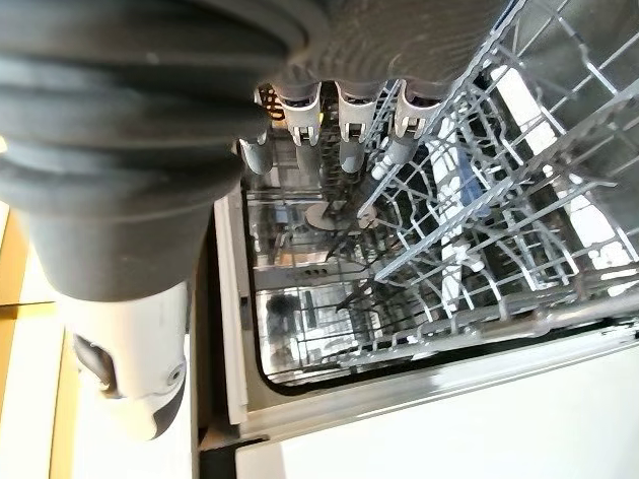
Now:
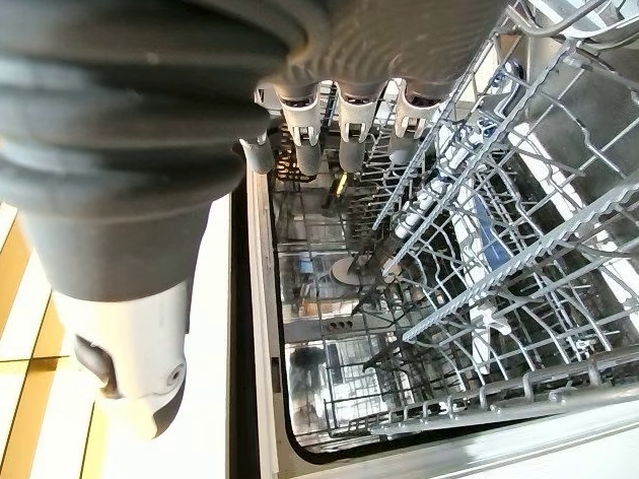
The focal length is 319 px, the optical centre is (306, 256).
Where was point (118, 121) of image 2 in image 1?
on the gripper
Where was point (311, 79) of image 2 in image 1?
on the gripper
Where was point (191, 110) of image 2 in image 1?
on the gripper
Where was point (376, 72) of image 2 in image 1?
on the gripper
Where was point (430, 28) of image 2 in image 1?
on the gripper
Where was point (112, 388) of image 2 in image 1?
on the gripper
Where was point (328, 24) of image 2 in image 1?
on the gripper
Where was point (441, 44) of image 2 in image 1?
on the gripper
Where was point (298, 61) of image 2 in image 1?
on the gripper
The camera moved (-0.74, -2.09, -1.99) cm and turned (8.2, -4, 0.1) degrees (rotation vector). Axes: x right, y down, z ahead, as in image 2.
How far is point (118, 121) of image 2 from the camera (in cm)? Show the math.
Same point in image 1: it moves with the camera, so can't triangulate
Depth ≈ 4.6 cm
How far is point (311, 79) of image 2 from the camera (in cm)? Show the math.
Same point in image 1: it moves with the camera, so can't triangulate
Depth ≈ 7.9 cm
